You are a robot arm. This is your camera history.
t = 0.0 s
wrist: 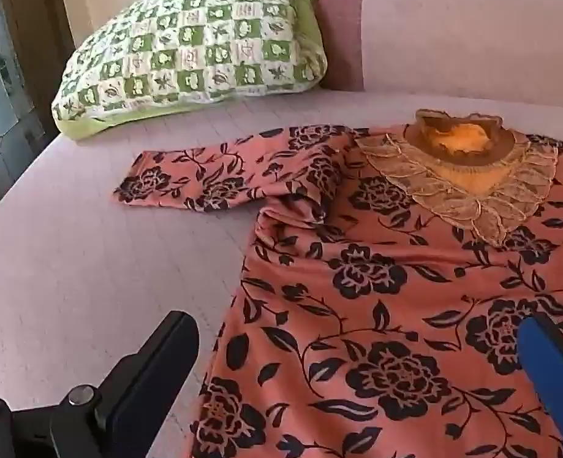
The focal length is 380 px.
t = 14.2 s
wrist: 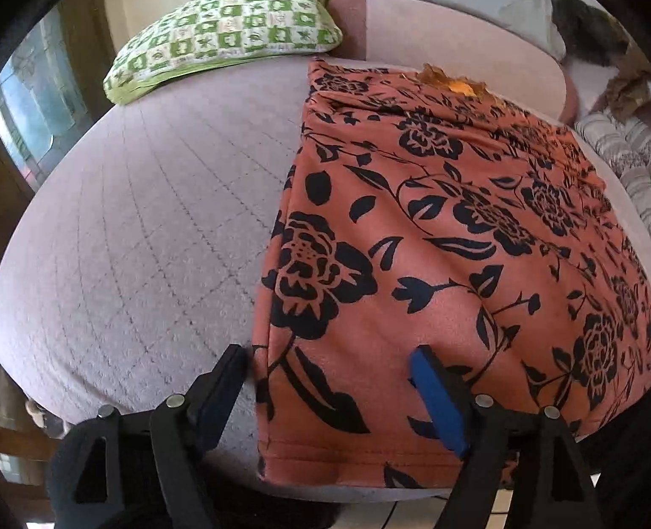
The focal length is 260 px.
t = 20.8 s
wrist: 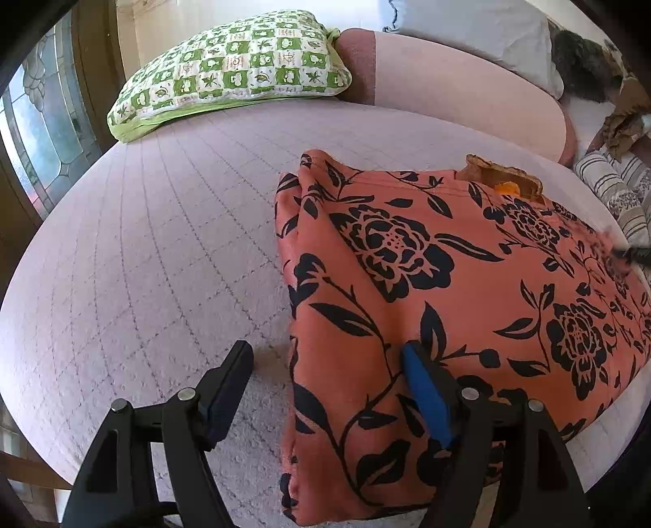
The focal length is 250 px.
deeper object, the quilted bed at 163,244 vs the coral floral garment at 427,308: The quilted bed
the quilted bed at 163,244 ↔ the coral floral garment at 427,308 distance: 19.0 cm
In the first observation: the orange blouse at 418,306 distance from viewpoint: 29.8 cm
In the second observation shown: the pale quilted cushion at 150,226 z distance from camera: 15.7 cm
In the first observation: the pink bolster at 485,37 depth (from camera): 56.8 cm
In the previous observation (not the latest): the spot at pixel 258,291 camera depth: 12.1 cm
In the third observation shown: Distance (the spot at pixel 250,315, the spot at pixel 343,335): 5.6 cm
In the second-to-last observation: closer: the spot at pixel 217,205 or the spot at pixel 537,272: The spot at pixel 537,272
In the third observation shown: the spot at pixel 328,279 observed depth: 12.1 cm
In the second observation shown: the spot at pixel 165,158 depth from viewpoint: 20.5 cm
